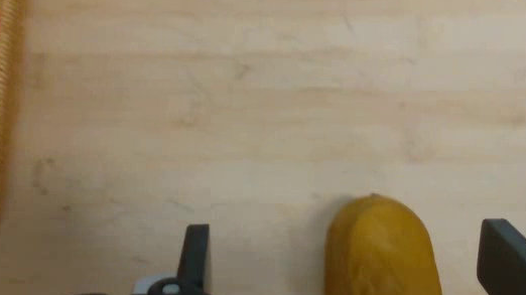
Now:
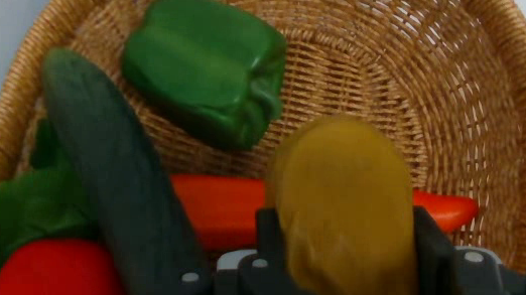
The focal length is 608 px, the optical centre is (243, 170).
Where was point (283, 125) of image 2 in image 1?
out of view
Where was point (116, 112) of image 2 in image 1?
out of view
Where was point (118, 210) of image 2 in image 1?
out of view
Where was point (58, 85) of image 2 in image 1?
out of view
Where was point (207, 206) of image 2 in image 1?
out of view
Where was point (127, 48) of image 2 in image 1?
out of view
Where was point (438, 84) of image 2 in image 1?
out of view
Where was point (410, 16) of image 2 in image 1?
out of view
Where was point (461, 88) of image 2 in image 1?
out of view
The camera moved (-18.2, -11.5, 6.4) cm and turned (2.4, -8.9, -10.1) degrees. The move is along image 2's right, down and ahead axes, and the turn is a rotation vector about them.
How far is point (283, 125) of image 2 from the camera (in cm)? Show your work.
In image 1: out of view, so can't triangulate
Depth by eye: about 35.4 cm
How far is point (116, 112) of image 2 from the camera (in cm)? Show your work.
In image 1: out of view, so can't triangulate
Depth by eye: about 26.6 cm
